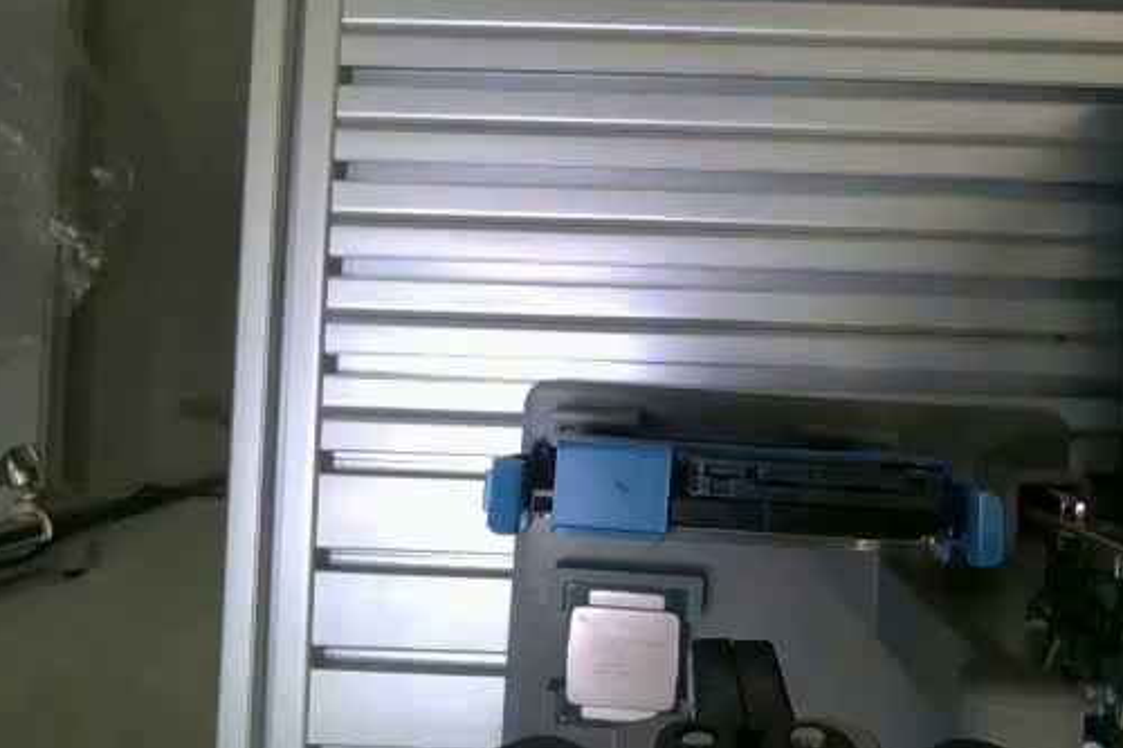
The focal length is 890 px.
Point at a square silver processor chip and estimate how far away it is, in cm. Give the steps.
Location: (623, 652)
Edges: (623, 609), (623, 710)
Size in the image = 710 - 609 = 101 px
Physical size ~ 3.8 cm
Distance from the camera = focal length * physical size / size in the image = 890 * 3.8 / 101 = 33.5 cm
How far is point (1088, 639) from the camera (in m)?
0.290
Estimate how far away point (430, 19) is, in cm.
36.8
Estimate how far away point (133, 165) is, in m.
1.238
